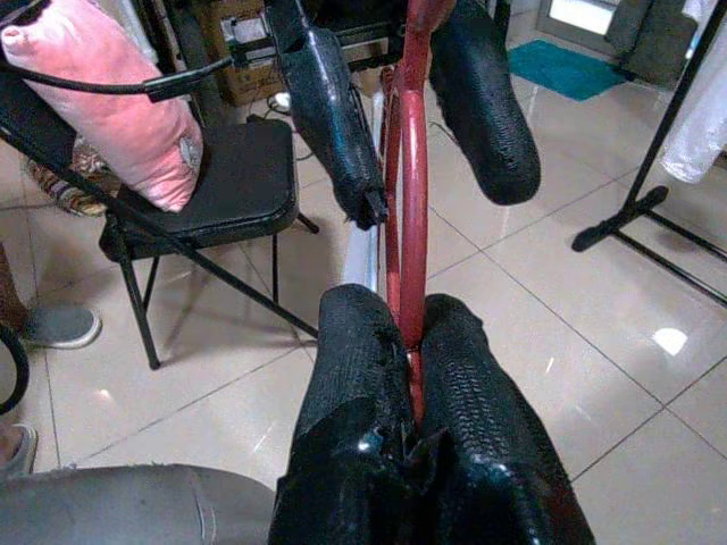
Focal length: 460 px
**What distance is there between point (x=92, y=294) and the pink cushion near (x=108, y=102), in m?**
Somewhere around 0.66 m.

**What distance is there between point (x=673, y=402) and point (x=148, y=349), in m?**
Somewhere around 1.07 m.

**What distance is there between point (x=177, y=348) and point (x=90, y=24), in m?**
Somewhere around 0.66 m.

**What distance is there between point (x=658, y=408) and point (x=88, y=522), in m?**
Somewhere around 0.98 m.

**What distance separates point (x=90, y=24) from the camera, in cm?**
Somewhere near 70 cm.

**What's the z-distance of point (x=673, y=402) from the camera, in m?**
That's 0.89 m.

